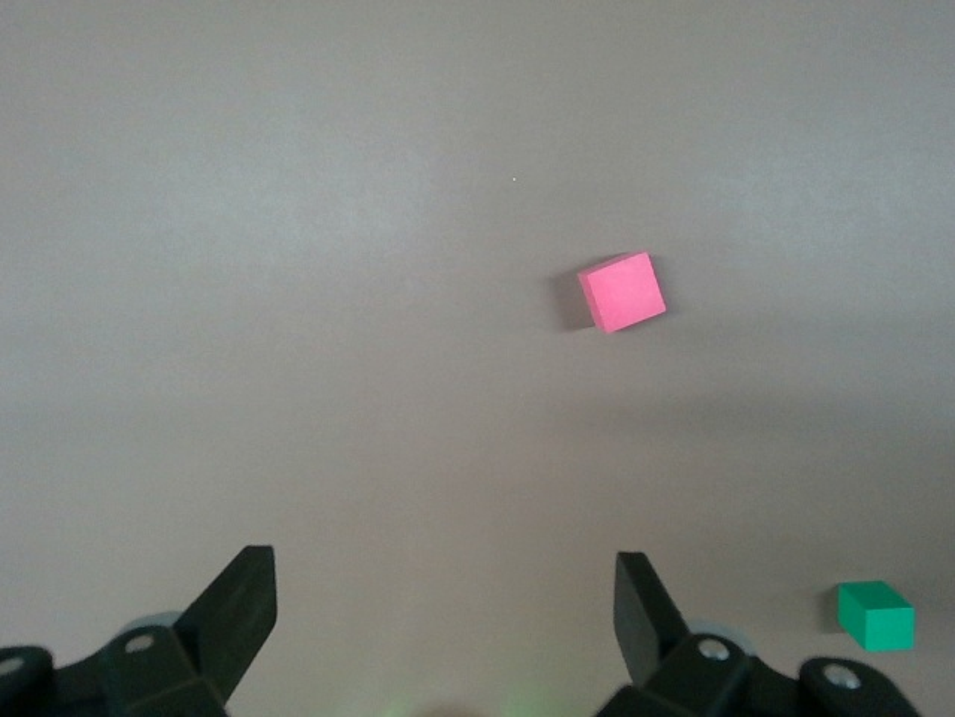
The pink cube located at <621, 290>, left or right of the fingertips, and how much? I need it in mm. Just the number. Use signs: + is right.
+139
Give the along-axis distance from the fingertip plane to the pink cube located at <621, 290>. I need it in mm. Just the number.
384
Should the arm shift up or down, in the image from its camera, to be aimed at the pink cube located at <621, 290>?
up
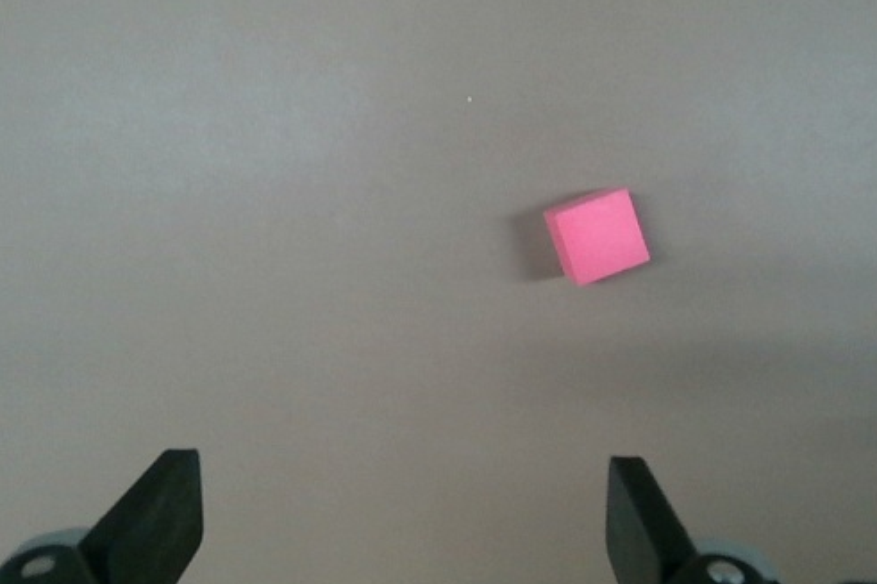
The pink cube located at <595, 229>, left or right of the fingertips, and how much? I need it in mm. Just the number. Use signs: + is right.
+123
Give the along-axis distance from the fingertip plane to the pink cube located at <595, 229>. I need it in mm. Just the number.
373
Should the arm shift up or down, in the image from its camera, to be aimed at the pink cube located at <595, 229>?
up
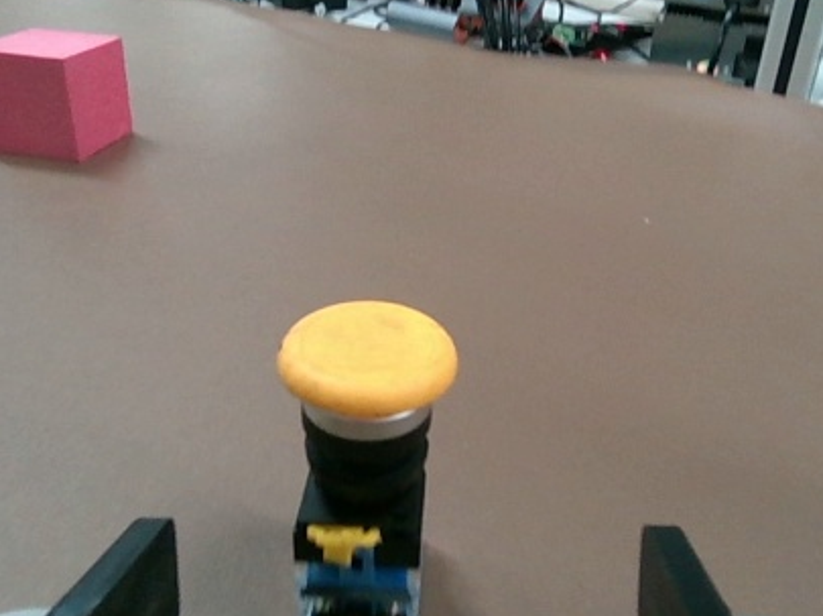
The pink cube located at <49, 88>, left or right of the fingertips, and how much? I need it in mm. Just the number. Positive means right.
-213
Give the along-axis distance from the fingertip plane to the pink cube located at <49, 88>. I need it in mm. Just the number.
273
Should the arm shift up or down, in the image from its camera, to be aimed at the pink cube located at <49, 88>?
up
